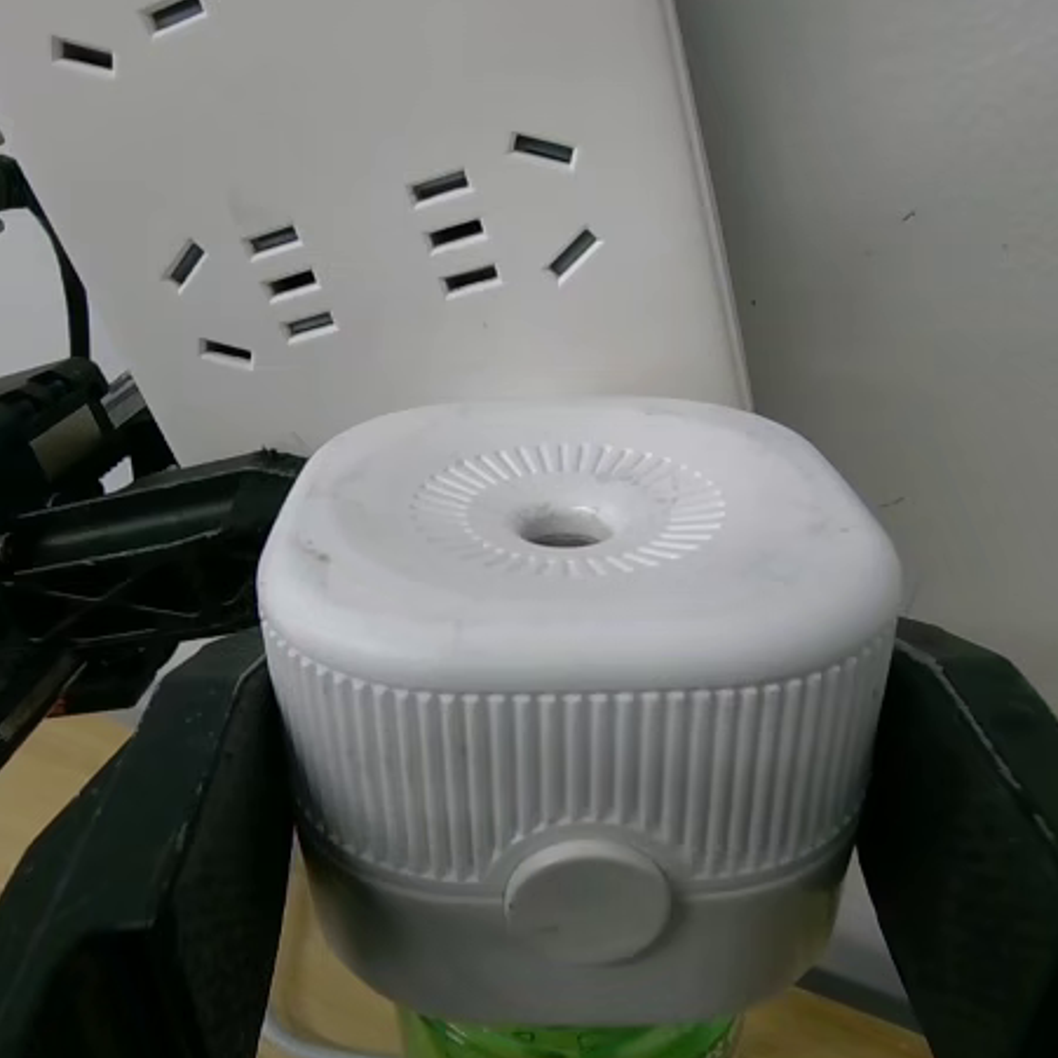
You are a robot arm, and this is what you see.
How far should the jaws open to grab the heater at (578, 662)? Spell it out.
Two inches
